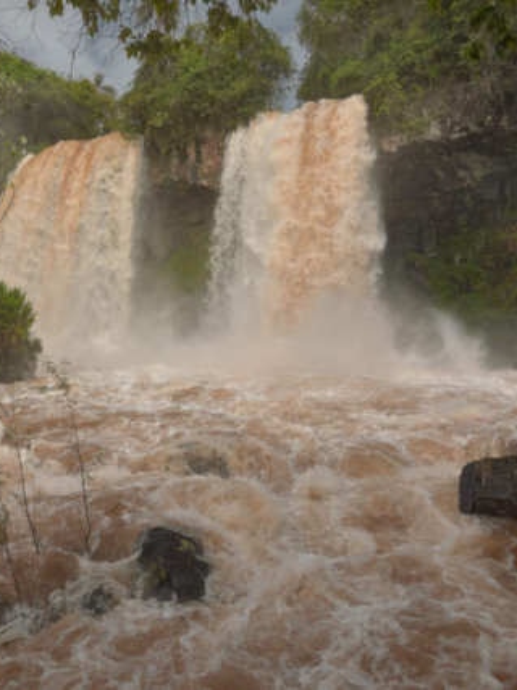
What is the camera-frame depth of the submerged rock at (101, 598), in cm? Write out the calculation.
Edges: (83, 609), (112, 591)
Real span across the line of sight ≈ 27.8 cm
Apparent span = sqrt((112 - 83)^2 + (609 - 591)^2) = 34 px
Focal length ≈ 540 px
Distance from the camera = focal length * real span / apparent span = 540 * 27.8 / 34 = 441.5 cm
